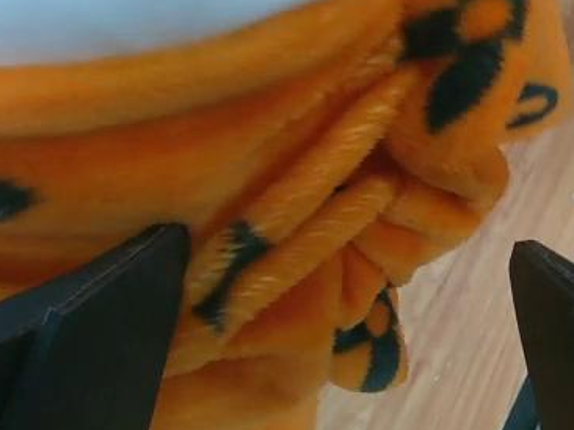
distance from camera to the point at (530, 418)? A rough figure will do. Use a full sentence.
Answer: The scene depth at the point at (530, 418) is 345mm.
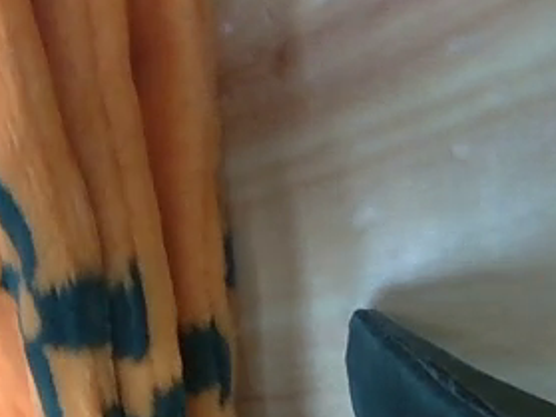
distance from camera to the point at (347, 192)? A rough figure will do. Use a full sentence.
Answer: The scene depth at the point at (347, 192) is 148mm.
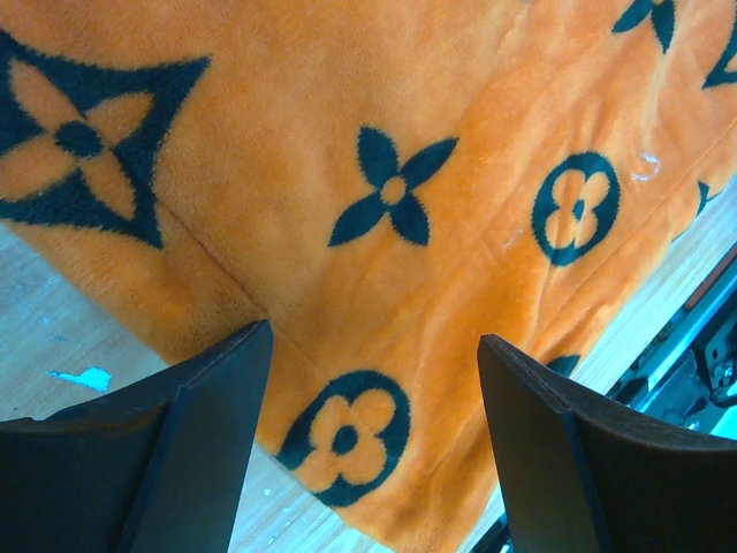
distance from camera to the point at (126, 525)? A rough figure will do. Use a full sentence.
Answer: The scene depth at the point at (126, 525) is 70mm.
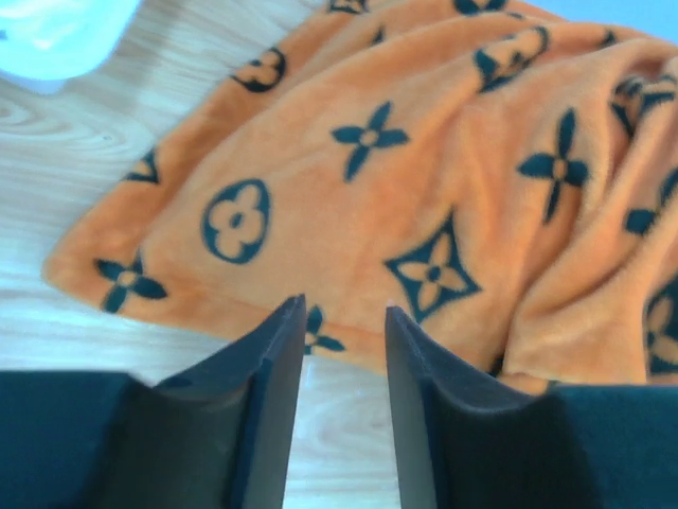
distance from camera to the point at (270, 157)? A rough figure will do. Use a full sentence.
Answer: The scene depth at the point at (270, 157) is 287mm.
